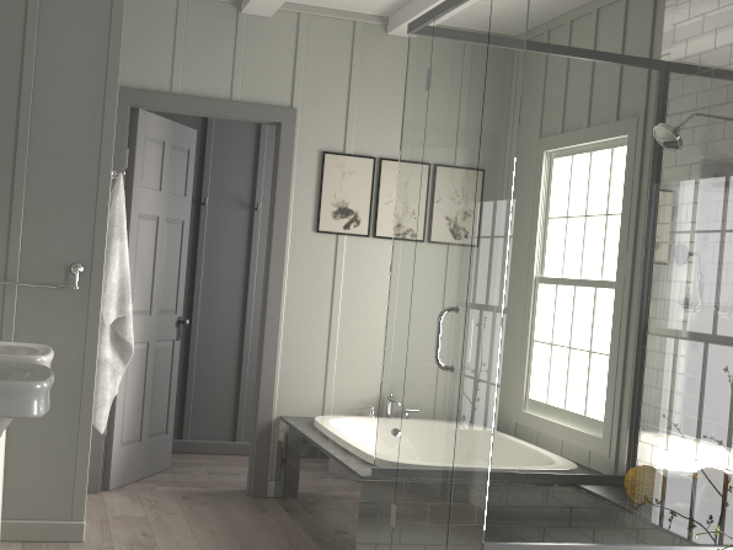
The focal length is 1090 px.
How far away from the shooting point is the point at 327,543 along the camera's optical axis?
4952 mm

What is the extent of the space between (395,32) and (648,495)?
11.4ft

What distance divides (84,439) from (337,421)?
1570 millimetres

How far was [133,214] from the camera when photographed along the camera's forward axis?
595cm

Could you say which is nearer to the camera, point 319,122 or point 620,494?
point 620,494

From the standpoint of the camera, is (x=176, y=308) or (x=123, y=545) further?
(x=176, y=308)

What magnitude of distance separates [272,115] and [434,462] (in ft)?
9.20

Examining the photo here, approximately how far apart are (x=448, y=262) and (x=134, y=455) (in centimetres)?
303

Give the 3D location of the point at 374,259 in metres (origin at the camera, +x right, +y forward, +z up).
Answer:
(0.05, 6.27, 0.09)

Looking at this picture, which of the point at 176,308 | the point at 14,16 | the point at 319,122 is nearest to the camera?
the point at 14,16

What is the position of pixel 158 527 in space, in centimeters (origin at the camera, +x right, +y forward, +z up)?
(-101, 523, -122)

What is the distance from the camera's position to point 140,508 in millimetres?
5585

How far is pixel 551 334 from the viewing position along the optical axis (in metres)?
3.44

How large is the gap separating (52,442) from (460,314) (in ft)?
6.95

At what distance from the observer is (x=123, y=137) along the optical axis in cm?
584

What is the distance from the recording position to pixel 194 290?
23.9 ft

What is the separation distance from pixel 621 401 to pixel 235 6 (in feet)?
11.5

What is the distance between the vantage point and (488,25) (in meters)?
3.69

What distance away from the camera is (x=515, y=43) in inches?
136

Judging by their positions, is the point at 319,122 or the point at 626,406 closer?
the point at 626,406

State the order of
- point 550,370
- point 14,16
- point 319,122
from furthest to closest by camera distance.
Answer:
point 319,122
point 14,16
point 550,370

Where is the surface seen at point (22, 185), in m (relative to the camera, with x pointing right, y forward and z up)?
(-1.50, 4.74, 0.39)

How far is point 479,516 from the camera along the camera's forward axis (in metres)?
3.44
